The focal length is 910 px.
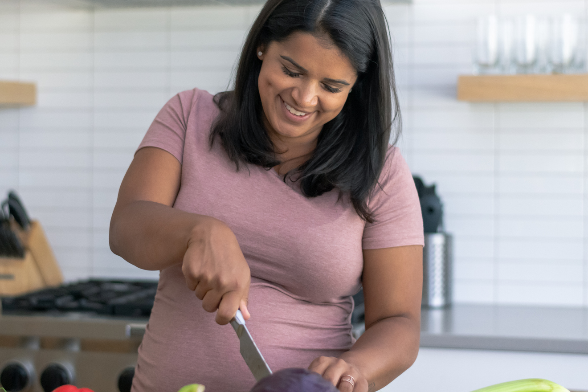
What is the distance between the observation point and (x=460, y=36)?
2.77 m

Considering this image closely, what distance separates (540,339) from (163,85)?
142cm

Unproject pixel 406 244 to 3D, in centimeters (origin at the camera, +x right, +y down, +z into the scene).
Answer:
(18, 8, 146)

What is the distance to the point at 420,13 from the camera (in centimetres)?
278

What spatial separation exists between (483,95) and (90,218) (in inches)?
51.7

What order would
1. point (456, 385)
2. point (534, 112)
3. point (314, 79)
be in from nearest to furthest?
point (314, 79)
point (456, 385)
point (534, 112)

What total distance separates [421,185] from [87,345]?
3.39 ft

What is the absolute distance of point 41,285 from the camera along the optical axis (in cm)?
281

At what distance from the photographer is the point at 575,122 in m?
2.72

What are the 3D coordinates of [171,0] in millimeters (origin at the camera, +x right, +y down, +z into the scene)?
(-375, -600, 2774)

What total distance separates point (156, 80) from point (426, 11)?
0.88 m

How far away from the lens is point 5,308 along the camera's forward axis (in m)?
2.45

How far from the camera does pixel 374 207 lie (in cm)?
146

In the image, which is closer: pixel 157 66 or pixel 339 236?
pixel 339 236

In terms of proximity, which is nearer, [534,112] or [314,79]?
[314,79]

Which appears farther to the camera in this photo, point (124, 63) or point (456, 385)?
point (124, 63)

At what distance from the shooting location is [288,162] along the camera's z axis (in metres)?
1.51

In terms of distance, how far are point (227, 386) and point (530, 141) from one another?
162 centimetres

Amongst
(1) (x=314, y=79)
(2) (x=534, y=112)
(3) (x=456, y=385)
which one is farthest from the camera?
(2) (x=534, y=112)

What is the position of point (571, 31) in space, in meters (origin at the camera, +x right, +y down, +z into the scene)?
(0.75, -0.45, 2.52)

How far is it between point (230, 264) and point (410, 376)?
1.21 meters

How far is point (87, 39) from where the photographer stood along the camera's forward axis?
2962mm

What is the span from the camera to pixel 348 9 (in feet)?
4.46
